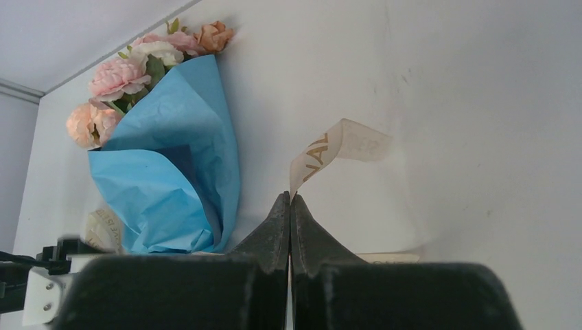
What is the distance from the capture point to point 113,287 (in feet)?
0.100

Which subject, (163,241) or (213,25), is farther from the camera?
(213,25)

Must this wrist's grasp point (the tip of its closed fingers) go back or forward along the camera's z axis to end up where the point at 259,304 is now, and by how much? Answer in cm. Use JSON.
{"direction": "back", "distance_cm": 11.2}

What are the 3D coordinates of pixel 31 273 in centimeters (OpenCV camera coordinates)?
(-27.4, 11.4, 30.7)

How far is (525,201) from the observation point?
0.229 meters

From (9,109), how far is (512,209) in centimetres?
106.6

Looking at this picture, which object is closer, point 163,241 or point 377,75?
point 377,75

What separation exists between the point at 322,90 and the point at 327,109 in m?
0.025

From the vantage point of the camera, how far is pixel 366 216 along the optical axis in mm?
288

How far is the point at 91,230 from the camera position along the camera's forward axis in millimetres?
499

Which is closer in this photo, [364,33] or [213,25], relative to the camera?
[364,33]

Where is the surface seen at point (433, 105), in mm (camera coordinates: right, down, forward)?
(132, -56, 278)

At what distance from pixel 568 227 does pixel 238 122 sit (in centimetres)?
34.8

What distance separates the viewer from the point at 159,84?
0.348 metres

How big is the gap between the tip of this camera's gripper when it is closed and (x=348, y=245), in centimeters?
16.4

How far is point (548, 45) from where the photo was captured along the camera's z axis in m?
0.241

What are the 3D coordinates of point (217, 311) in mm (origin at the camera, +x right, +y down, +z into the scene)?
(-7, 14, 29)

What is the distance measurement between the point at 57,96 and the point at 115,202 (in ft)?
1.845

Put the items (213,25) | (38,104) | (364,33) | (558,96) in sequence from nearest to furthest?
1. (558,96)
2. (364,33)
3. (213,25)
4. (38,104)

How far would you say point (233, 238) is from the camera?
0.365m

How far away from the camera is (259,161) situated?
368 mm

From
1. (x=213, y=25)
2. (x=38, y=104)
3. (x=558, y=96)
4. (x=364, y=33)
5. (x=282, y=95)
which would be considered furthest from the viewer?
(x=38, y=104)

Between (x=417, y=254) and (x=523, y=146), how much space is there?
12.3 centimetres

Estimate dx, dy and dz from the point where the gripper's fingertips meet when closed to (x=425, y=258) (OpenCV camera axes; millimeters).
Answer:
(116, 64, 107)

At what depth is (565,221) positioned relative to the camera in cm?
21.5

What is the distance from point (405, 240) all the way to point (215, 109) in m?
0.258

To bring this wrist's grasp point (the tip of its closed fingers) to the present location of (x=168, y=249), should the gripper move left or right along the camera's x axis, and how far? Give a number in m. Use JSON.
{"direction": "left", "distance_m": 0.146}
